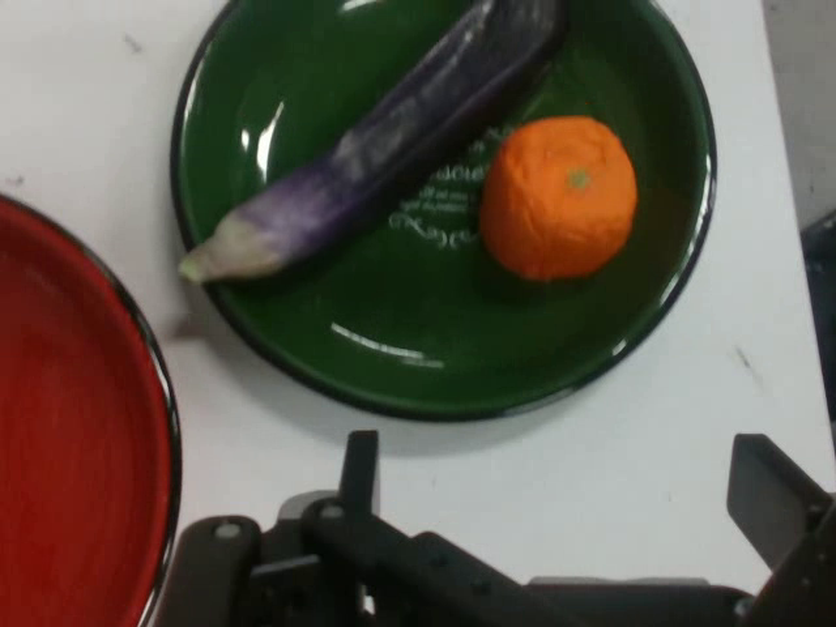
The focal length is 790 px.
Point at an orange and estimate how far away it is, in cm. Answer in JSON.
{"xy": [562, 190], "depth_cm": 30.1}
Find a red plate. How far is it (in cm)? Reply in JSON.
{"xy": [88, 414], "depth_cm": 32.3}
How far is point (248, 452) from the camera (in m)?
0.33
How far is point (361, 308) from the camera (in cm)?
33.4
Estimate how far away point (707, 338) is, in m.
0.34
